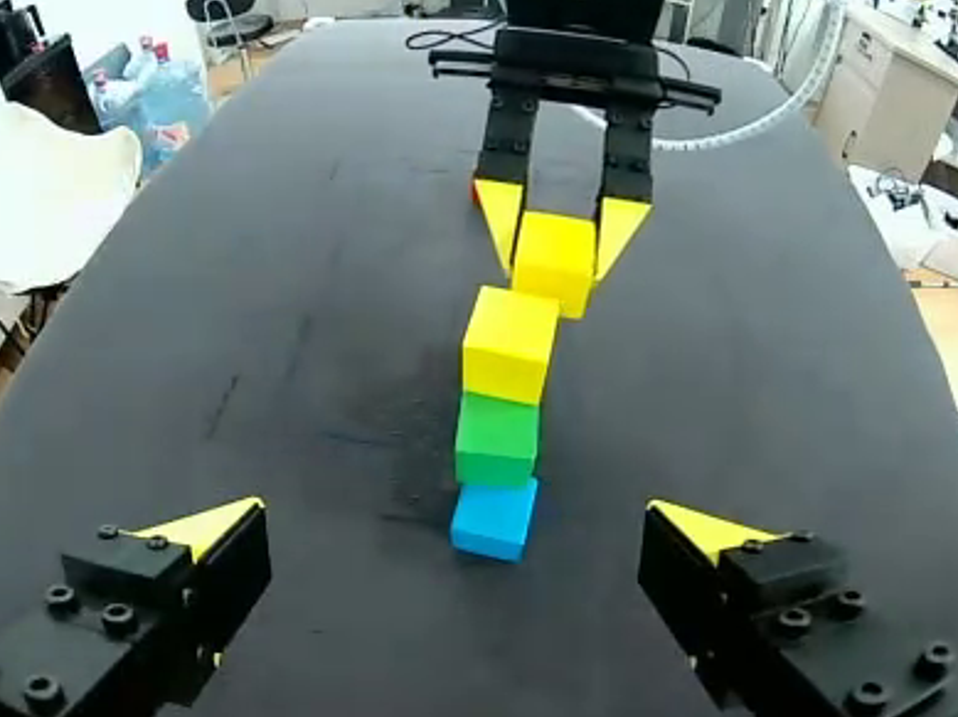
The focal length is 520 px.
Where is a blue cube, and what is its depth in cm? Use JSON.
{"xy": [491, 518], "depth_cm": 19.6}
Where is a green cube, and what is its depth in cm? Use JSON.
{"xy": [496, 432], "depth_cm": 19.0}
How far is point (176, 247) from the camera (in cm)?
35.2
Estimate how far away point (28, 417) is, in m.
0.253
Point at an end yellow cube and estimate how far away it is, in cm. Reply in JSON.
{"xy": [508, 343], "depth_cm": 18.2}
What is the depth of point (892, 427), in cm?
24.1
